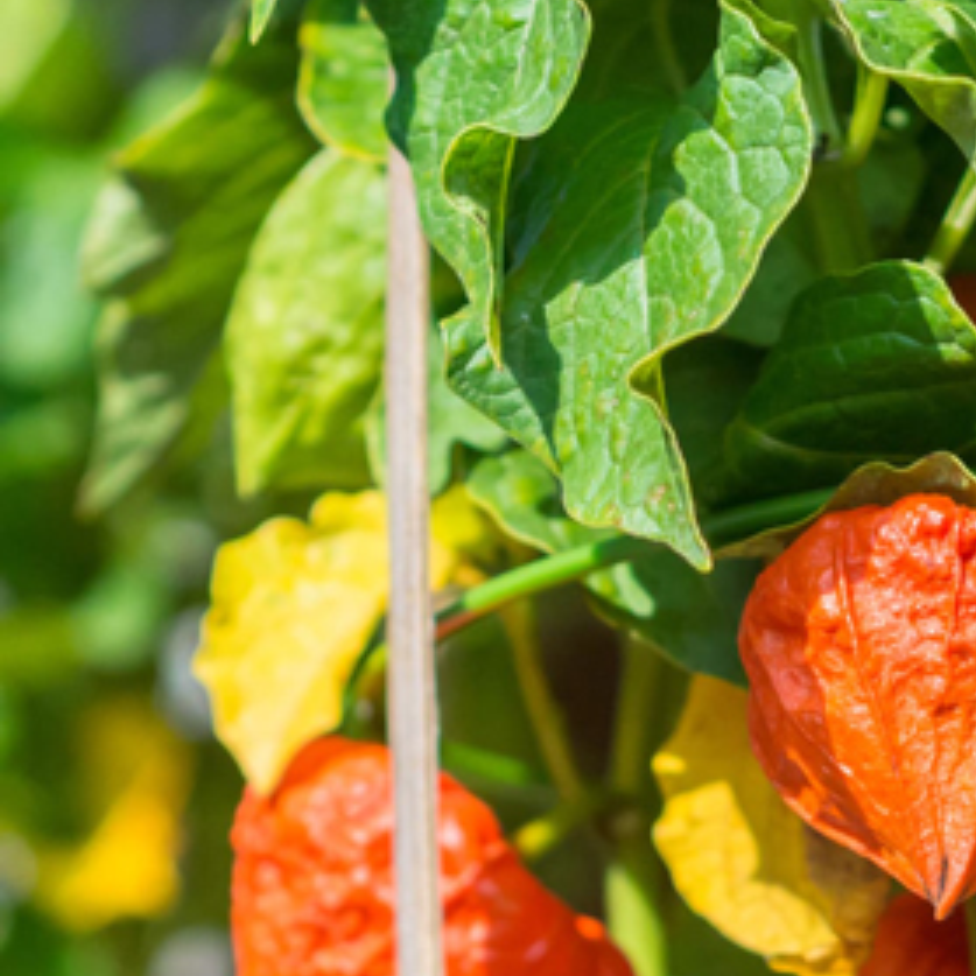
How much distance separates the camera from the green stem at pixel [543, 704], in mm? It's roughly 356 millimeters from the lens.
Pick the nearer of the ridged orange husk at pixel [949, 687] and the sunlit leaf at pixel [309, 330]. Going with the ridged orange husk.
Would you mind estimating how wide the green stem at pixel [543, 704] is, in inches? My estimate is 0.2 inches.
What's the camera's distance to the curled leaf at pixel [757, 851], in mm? It's about 315 millimeters away.
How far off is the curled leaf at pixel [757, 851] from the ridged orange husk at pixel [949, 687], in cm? It's about 5.2 centimeters.
